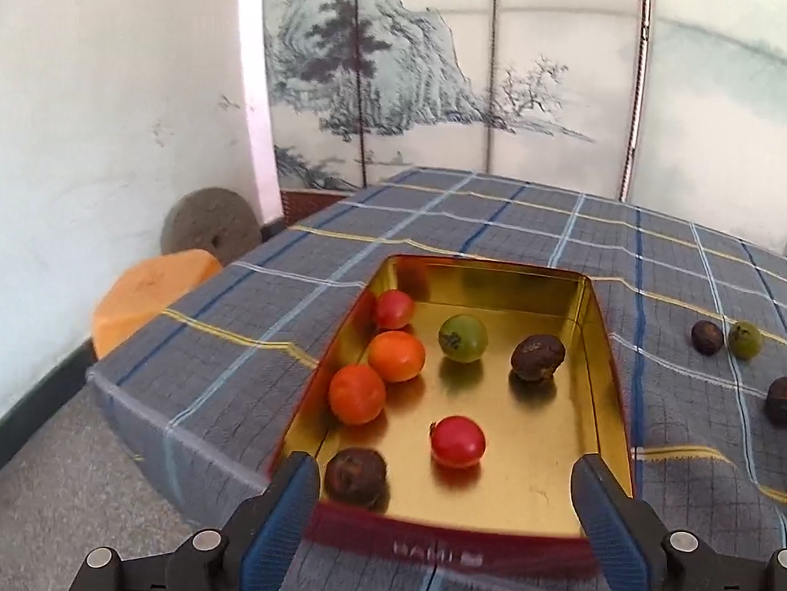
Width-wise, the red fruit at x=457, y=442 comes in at 3.2 cm.
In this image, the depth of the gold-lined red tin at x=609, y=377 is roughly 24.3 cm.
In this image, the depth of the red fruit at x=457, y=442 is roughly 22.3 cm.
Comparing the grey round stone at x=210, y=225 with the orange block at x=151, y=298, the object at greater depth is the grey round stone.
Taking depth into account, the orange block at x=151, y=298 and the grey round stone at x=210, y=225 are 85.4 cm apart.
